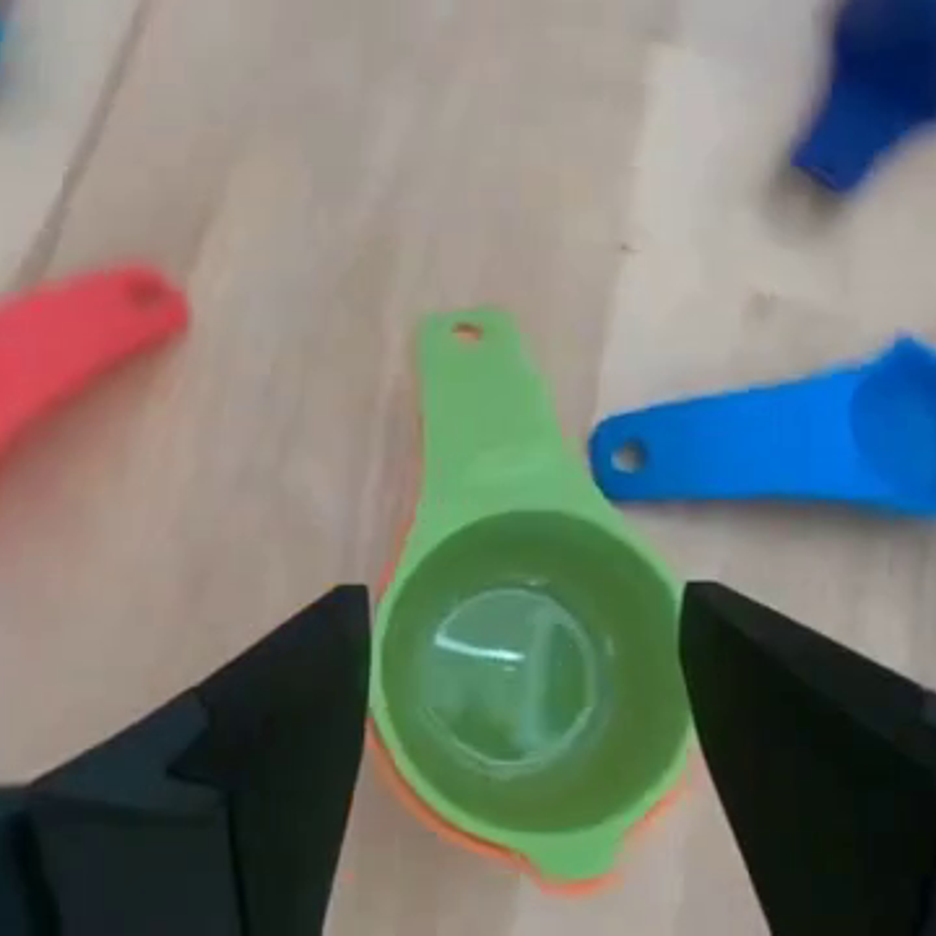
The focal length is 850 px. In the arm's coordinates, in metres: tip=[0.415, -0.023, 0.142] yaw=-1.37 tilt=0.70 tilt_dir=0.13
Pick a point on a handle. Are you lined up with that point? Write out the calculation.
Handle: pixel (497, 451)
Spot straight below the gripper: (453, 699)
Offset right in the picture ≈ 0.010 m
Offset up in the picture ≈ 0.057 m
Picture right, in the arm's axes = (cos(yaw), sin(yaw)) = (cos(-1.37), sin(-1.37)) = (0.199, -0.980)
Picture up, in the arm's axes = (-sin(yaw), cos(yaw)) = (0.980, 0.199)
Move = offset right * picture right + offset up * picture up = 0.010 * (0.199, -0.980) + 0.057 * (0.980, 0.199) = (0.058, 0.002) m
Goal = tip + move = (0.415, -0.023) + (0.058, 0.002) = (0.473, -0.021) m
Length of the move = sqrt(0.058^2 + 0.002^2) = 0.058 m
Lined up (within 0.02 m)? 0.058 >= 0.02, so no
